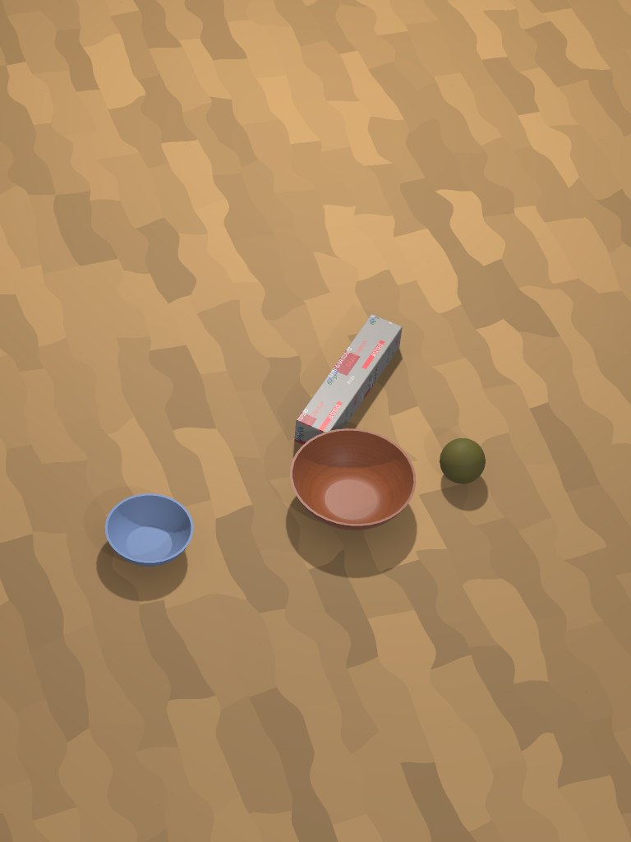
I want to know how far the box at (x=349, y=379) is from the camera.
=> approx. 2.62 m
Jaw opening for the bowl at (x=149, y=529)?
=> approx. 0.10 m
How wide must the gripper open to fit around the ball at (x=462, y=460)?
=> approx. 0.06 m
From the ball at (x=462, y=460), how far is the box at (x=349, y=379)?
=> approx. 0.19 m
Let's figure out how wide the box at (x=349, y=379) is.
=> approx. 0.05 m
